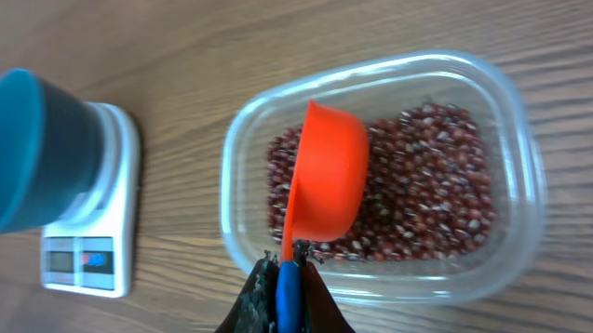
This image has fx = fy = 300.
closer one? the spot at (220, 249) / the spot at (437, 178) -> The spot at (437, 178)
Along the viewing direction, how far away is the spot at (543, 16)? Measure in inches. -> ~7.5 in
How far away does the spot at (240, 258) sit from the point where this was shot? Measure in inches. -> ~6.8 in
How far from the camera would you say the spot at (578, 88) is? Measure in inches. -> ~6.9 in
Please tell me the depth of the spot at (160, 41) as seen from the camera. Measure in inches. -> ~14.8 in
